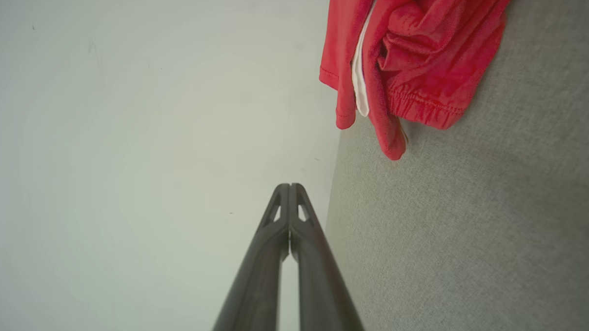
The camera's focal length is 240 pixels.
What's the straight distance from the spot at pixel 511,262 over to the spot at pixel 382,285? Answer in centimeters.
14.6

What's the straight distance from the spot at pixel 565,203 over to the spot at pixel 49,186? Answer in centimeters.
91.5

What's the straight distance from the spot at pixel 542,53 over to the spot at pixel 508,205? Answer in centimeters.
7.3

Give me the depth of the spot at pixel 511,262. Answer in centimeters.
11.7

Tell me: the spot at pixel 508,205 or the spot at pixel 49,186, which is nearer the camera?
spot at pixel 508,205

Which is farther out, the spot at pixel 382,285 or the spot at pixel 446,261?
spot at pixel 382,285

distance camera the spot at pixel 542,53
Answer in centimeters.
10.0

